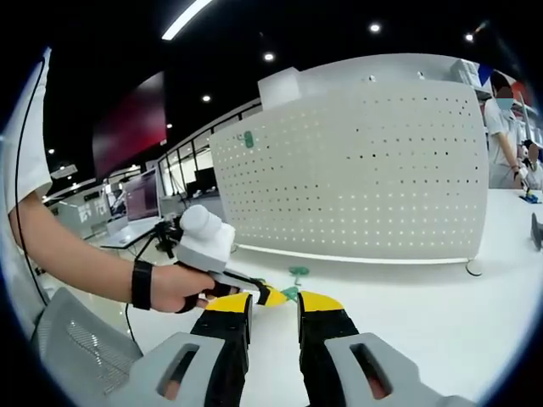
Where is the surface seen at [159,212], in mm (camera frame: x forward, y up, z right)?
(682, -12, -515)

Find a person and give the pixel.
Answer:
[507, 127]

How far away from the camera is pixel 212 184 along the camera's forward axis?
9.838 feet

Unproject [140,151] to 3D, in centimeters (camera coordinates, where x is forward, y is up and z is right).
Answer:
(56.2, 24.3, -55.6)

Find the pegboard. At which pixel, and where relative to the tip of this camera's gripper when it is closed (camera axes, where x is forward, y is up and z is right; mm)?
[366,170], offset (177, 131, 163)

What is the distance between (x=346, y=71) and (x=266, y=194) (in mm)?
2860

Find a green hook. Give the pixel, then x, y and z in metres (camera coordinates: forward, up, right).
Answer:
(251,138), at (0.422, 0.178, -0.057)

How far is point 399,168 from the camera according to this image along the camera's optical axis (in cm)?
26.6

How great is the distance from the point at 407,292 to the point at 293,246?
30.1 cm

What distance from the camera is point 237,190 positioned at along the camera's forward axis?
50.6cm

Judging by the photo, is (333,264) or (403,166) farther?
(333,264)

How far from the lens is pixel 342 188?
1.126ft

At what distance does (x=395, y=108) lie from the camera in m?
0.230

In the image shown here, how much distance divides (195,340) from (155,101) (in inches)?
31.80

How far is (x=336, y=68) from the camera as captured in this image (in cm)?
206.1

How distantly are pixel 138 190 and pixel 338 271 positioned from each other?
938 mm

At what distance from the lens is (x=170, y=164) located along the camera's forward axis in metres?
5.304

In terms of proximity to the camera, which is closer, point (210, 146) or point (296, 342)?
point (296, 342)

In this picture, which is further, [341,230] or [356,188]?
[341,230]

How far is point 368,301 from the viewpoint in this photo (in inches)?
9.69
